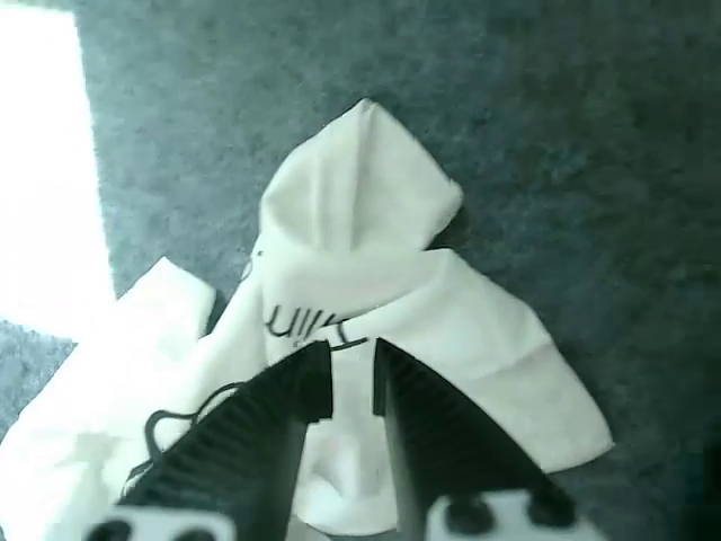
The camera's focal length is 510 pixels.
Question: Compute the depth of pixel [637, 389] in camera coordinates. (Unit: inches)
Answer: 7.9

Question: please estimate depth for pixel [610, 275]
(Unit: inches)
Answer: 7.4

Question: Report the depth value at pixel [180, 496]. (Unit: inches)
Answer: 3.3

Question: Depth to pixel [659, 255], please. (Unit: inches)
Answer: 7.3

